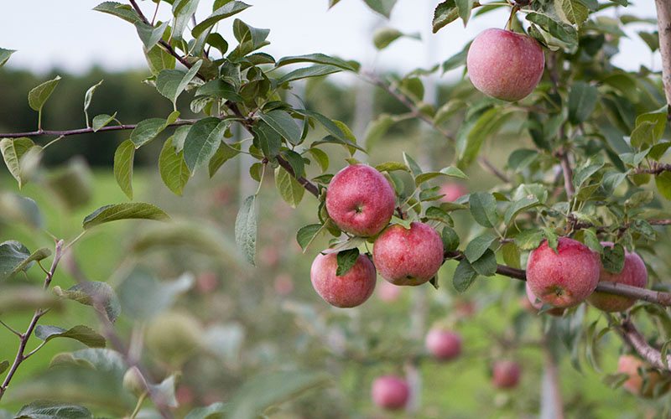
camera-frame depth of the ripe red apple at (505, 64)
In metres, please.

about 1.043 m

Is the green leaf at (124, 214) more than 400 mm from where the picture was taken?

yes

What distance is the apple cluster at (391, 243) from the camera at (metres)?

about 1.013 m

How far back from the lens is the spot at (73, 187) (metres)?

about 0.759 m

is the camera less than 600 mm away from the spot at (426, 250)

no

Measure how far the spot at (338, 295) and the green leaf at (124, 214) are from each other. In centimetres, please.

about 25.6 cm

